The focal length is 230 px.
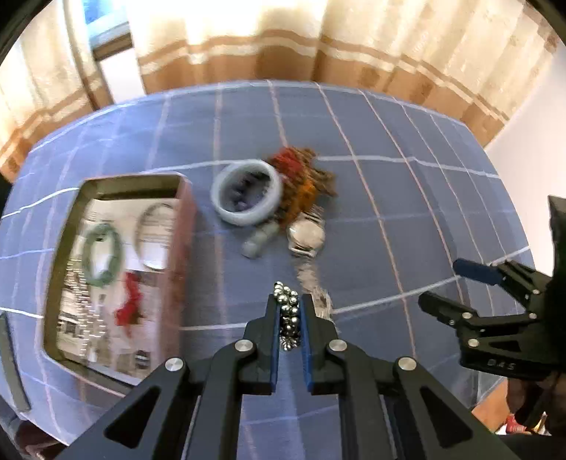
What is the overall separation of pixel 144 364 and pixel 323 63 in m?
0.847

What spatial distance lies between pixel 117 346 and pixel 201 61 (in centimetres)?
66.7

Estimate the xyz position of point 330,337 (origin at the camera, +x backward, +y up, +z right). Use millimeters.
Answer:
(-82, -43, 19)

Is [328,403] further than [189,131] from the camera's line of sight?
No

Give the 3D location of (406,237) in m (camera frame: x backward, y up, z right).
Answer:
(-0.238, -0.008, 0.145)

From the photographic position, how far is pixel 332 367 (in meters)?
0.068

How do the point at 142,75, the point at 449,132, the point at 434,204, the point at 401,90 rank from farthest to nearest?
the point at 401,90 → the point at 142,75 → the point at 449,132 → the point at 434,204

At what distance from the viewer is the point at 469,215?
273mm

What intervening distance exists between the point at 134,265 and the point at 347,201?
0.241 meters

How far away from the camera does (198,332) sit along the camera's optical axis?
0.573 feet

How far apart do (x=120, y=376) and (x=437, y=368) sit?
1.076 feet

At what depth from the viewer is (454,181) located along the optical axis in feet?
0.991

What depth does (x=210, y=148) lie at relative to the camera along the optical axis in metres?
0.266

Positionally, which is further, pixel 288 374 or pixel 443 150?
pixel 443 150

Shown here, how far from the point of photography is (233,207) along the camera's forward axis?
0.764 ft

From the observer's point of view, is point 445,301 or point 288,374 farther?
point 288,374

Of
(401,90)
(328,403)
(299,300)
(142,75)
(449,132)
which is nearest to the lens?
(299,300)

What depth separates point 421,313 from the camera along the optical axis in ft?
0.654

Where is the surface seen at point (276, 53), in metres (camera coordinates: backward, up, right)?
(-0.583, 0.585, -0.025)

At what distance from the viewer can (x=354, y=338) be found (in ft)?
0.608

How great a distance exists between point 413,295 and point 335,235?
0.110 metres

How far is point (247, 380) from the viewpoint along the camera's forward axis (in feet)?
0.208

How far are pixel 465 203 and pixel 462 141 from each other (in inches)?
8.71
